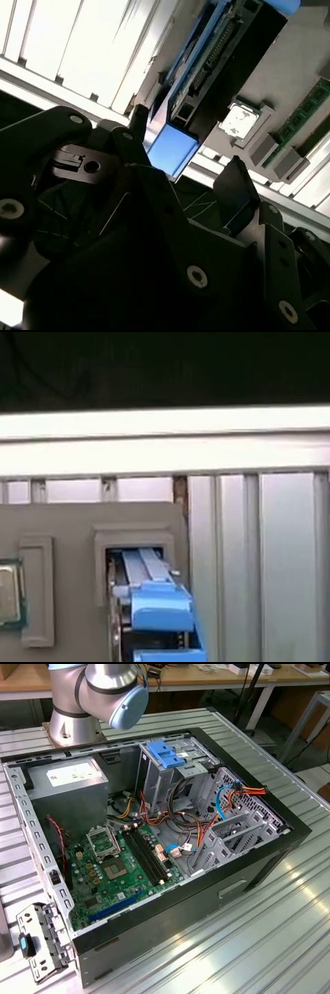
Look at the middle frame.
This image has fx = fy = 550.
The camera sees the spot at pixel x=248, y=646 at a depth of 318 mm.
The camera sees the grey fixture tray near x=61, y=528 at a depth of 297 mm.
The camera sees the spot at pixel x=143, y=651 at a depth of 152 mm.
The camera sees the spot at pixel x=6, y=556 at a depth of 291 mm.
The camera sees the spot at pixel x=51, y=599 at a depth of 289 mm.
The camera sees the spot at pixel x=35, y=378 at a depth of 1107 mm.
